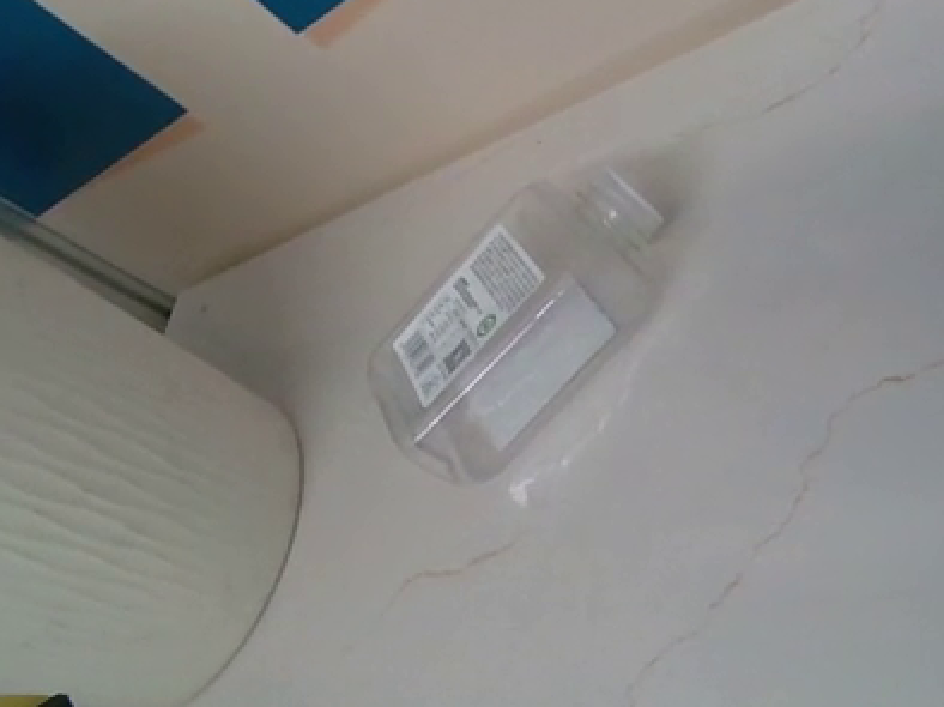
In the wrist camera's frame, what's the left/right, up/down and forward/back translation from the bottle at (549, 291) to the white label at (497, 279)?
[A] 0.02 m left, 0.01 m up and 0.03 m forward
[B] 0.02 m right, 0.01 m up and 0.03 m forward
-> [A]
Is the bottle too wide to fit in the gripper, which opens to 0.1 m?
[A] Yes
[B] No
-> [B]
